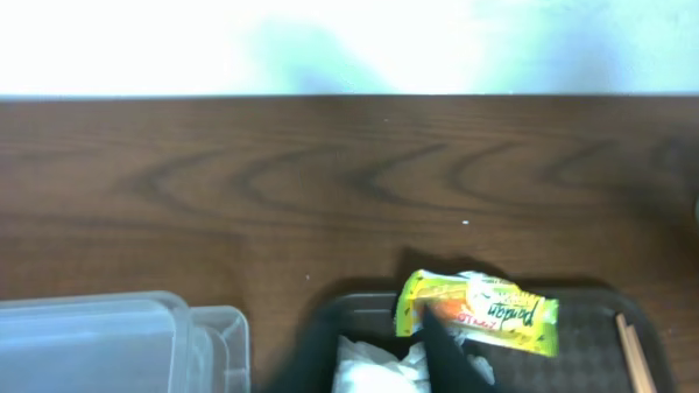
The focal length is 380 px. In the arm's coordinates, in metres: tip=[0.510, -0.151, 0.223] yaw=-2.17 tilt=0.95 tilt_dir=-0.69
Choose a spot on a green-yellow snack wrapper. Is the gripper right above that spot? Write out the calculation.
Green-yellow snack wrapper: at (503, 316)
Where the gripper would land: (335, 362)
Error right in the picture ~ 0.135 m
Error up in the picture ~ 0.035 m
Picture right, in the arm's axes = (cos(yaw), sin(yaw)) = (cos(-2.17), sin(-2.17)) = (-0.564, -0.826)
Picture up, in the arm's axes = (-sin(yaw), cos(yaw)) = (0.826, -0.564)
Move = error right * picture right + error up * picture up = 0.135 * (-0.564, -0.826) + 0.035 * (0.826, -0.564) = (-0.047, -0.131) m
Target = tip + move = (0.510, -0.151) + (-0.047, -0.131) = (0.463, -0.282) m
Distance to move = sqrt((-0.047)**2 + (-0.131)**2) = 0.139 m
Lined up (within 0.02 m)? 0.139 >= 0.02, so no
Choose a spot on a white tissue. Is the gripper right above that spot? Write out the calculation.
White tissue: at (371, 373)
Where the gripper would land: (335, 362)
Error right in the picture ~ 0.023 m
Error up in the picture ~ -0.009 m
Picture right, in the arm's axes = (cos(yaw), sin(yaw)) = (cos(-2.17), sin(-2.17)) = (-0.564, -0.826)
Picture up, in the arm's axes = (-sin(yaw), cos(yaw)) = (0.826, -0.564)
Move = error right * picture right + error up * picture up = 0.023 * (-0.564, -0.826) + (-0.009) * (0.826, -0.564) = (-0.020, -0.014) m
Target = tip + move = (0.510, -0.151) + (-0.020, -0.014) = (0.490, -0.165) m
Distance to move = sqrt((-0.020)**2 + (-0.014)**2) = 0.024 m
Lined up (within 0.02 m)? 0.024 >= 0.02, so no
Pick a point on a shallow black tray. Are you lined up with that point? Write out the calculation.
Shallow black tray: at (586, 369)
Where the gripper would land: (335, 362)
Error right in the picture ~ 0.207 m
Error up in the picture ~ -0.003 m
Picture right, in the arm's axes = (cos(yaw), sin(yaw)) = (cos(-2.17), sin(-2.17)) = (-0.564, -0.826)
Picture up, in the arm's axes = (-sin(yaw), cos(yaw)) = (0.826, -0.564)
Move = error right * picture right + error up * picture up = 0.207 * (-0.564, -0.826) + (-0.003) * (0.826, -0.564) = (-0.119, -0.169) m
Target = tip + move = (0.510, -0.151) + (-0.119, -0.169) = (0.391, -0.320) m
Distance to move = sqrt((-0.119)**2 + (-0.169)**2) = 0.207 m
Lined up (within 0.02 m)? 0.207 >= 0.02, so no
